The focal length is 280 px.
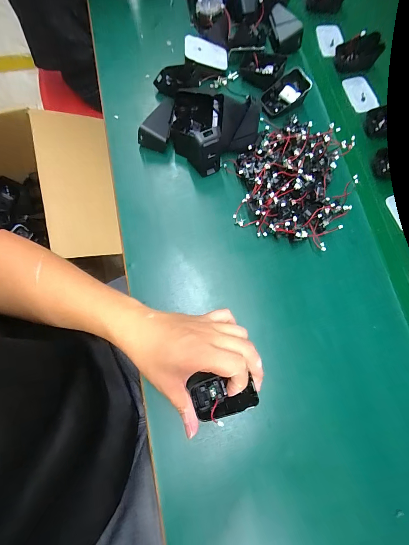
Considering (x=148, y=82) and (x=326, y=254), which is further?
(x=148, y=82)

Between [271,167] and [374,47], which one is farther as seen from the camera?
[374,47]

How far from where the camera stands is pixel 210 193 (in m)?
0.41

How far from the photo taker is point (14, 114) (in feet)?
1.95

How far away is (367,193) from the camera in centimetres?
41.3

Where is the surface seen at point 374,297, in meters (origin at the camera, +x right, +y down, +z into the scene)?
(0.225, 0.033, 0.371)

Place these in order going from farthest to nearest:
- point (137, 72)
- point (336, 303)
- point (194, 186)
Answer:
1. point (137, 72)
2. point (194, 186)
3. point (336, 303)

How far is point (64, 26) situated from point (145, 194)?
400 millimetres

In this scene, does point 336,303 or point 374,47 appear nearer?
point 336,303

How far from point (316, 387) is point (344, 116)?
420 millimetres

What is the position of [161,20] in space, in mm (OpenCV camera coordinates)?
(-76, -446, 497)

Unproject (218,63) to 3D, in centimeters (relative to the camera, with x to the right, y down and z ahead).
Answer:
(2.3, -33.5, 45.0)

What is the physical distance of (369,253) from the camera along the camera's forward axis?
392mm

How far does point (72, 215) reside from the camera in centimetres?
73.2

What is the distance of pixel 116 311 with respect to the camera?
31.7cm

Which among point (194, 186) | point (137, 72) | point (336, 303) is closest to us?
point (336, 303)

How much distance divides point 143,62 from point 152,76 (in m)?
0.04

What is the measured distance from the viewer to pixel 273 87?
433mm

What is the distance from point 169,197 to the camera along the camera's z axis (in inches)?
16.20

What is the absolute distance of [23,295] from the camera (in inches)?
12.10

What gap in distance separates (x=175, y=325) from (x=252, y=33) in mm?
502

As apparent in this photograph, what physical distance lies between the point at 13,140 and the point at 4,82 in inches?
34.32

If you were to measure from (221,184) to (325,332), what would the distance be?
0.25 meters
